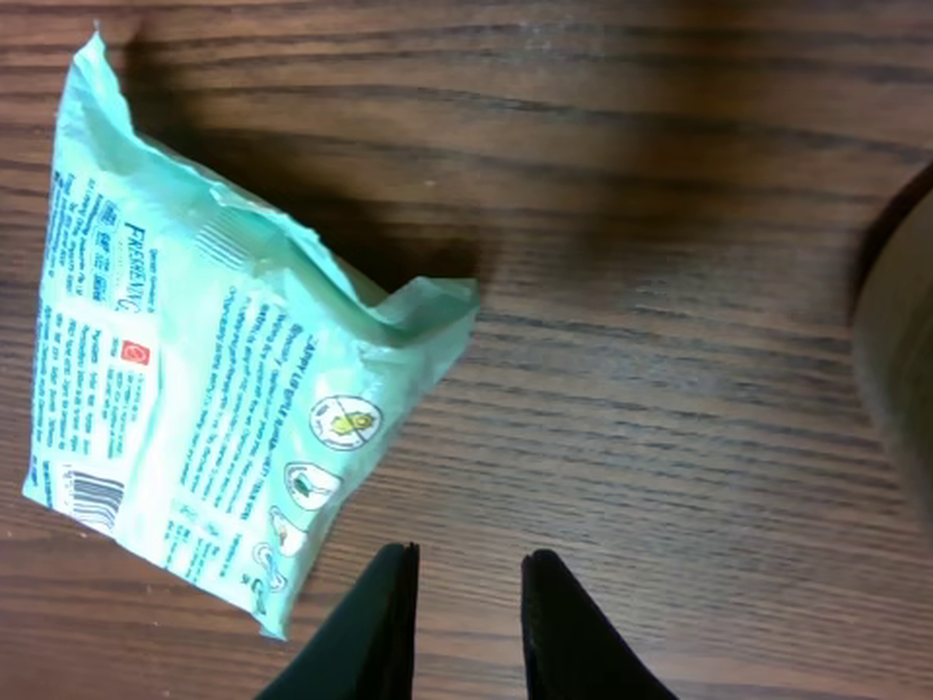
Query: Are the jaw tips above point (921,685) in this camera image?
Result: yes
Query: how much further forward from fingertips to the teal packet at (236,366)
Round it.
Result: 3 centimeters
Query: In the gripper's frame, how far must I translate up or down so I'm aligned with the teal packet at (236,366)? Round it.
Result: up: 2 centimeters
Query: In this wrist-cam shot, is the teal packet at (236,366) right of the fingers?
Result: no
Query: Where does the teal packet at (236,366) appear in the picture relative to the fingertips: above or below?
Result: above
